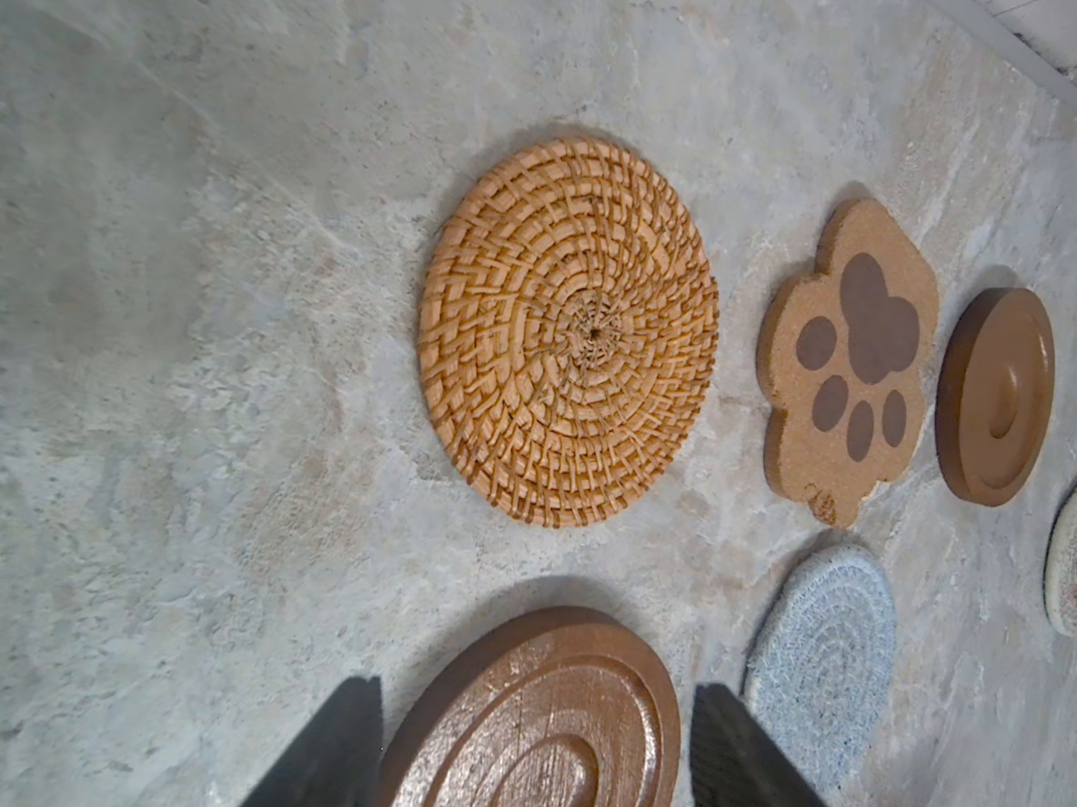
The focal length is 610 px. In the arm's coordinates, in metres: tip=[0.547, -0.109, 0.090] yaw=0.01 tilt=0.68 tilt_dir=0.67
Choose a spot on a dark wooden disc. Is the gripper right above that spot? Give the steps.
Dark wooden disc: pixel (996, 377)
Going straight down, the gripper lands at: (372, 547)
Gap right in the image: about 0.333 m
Gap up in the image: about 0.023 m
Image right, in the arm's axes = (cos(yaw), sin(yaw)) = (cos(0.01), sin(0.01)) = (1.000, 0.010)
Image up, in the arm's axes = (-sin(yaw), cos(yaw)) = (-0.010, 1.000)
Move = gap right * image right + gap up * image up = 0.333 * (1.000, 0.010) + 0.023 * (-0.010, 1.000) = (0.333, 0.026) m
Target = tip + move = (0.547, -0.109) + (0.333, 0.026) = (0.880, -0.083) m
Distance to move = sqrt(0.333^2 + 0.026^2) = 0.334 m
Lined up (within 0.02 m)? 0.334 >= 0.02, so no
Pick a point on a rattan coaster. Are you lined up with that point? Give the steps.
Rattan coaster: pixel (571, 309)
Going straight down, the gripper lands at: (372, 547)
Gap right in the image: about 0.058 m
Gap up in the image: about 0.057 m
Image right, in the arm's axes = (cos(yaw), sin(yaw)) = (cos(0.01), sin(0.01)) = (1.000, 0.010)
Image up, in the arm's axes = (-sin(yaw), cos(yaw)) = (-0.010, 1.000)
Move = gap right * image right + gap up * image up = 0.058 * (1.000, 0.010) + 0.057 * (-0.010, 1.000) = (0.057, 0.058) m
Target = tip + move = (0.547, -0.109) + (0.057, 0.058) = (0.604, -0.051) m
Distance to move = sqrt(0.057^2 + 0.058^2) = 0.081 m
Lined up (within 0.02 m)? 0.081 >= 0.02, so no
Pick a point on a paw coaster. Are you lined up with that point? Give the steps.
Paw coaster: pixel (844, 347)
Going straight down, the gripper lands at: (372, 547)
Gap right in the image: about 0.194 m
Gap up in the image: about 0.042 m
Image right, in the arm's axes = (cos(yaw), sin(yaw)) = (cos(0.01), sin(0.01)) = (1.000, 0.010)
Image up, in the arm's axes = (-sin(yaw), cos(yaw)) = (-0.010, 1.000)
Move = gap right * image right + gap up * image up = 0.194 * (1.000, 0.010) + 0.042 * (-0.010, 1.000) = (0.194, 0.044) m
Target = tip + move = (0.547, -0.109) + (0.194, 0.044) = (0.741, -0.065) m
Distance to move = sqrt(0.194^2 + 0.044^2) = 0.199 m
Lined up (within 0.02 m)? 0.199 >= 0.02, so no
